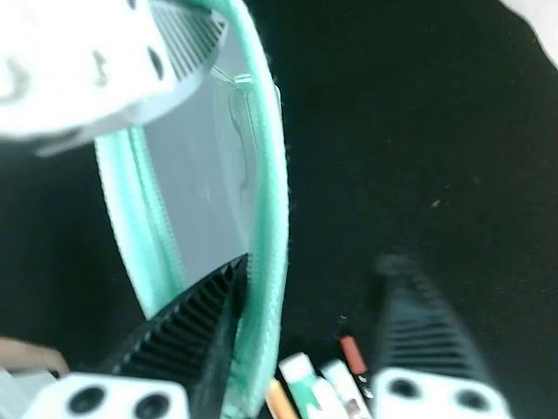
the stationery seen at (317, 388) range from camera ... 29.1 cm
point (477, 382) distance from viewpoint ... 7.7 cm
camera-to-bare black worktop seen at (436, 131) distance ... 36.1 cm
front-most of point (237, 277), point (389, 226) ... Point (237, 277)
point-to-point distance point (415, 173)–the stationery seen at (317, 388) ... 20.1 cm
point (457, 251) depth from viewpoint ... 35.0 cm
